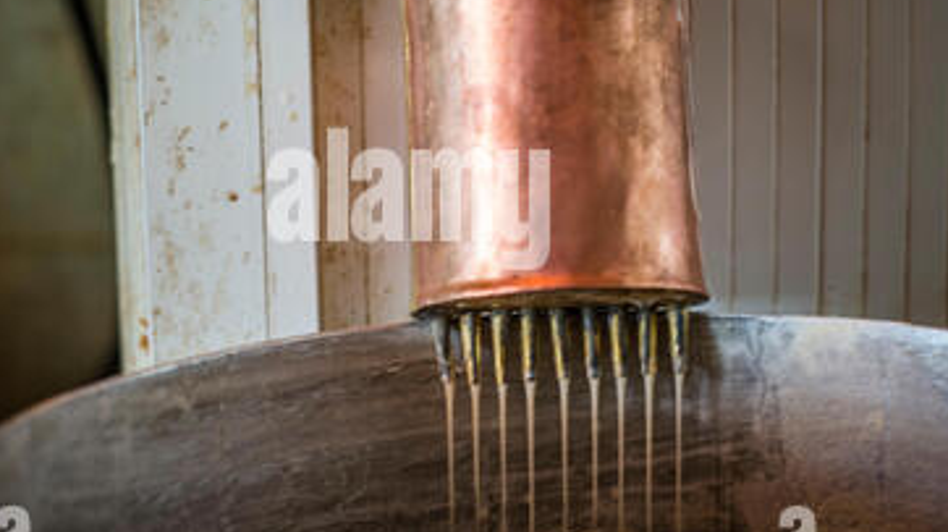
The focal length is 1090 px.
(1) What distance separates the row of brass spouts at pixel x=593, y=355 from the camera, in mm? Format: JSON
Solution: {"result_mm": 578}
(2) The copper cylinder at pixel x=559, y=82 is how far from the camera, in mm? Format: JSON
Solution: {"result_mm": 512}
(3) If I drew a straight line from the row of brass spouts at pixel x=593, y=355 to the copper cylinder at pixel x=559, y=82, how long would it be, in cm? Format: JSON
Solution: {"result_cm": 15.3}
